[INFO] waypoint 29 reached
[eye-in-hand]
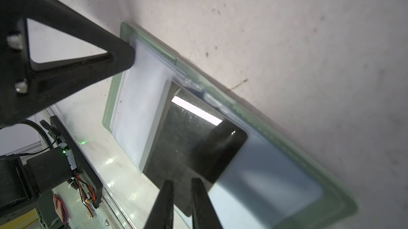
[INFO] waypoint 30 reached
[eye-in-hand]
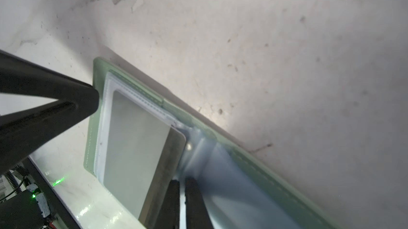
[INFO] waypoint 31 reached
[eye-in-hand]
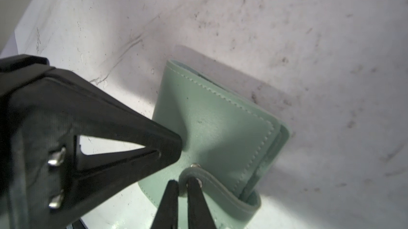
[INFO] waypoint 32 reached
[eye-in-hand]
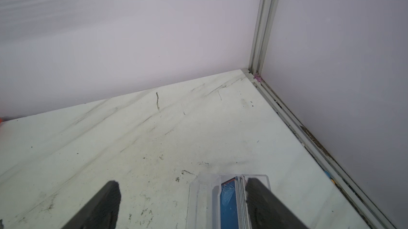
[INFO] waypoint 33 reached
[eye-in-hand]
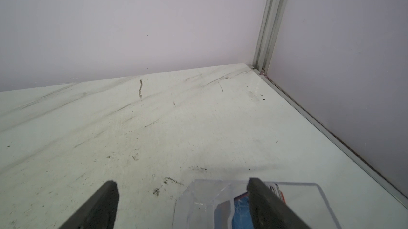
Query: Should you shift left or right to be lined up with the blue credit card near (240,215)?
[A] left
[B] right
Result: B
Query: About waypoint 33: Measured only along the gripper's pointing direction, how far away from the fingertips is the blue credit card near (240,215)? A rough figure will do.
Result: 0.01 metres
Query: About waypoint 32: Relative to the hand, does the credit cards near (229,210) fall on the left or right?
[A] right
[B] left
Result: A
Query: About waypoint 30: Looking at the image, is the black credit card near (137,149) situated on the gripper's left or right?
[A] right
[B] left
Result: B
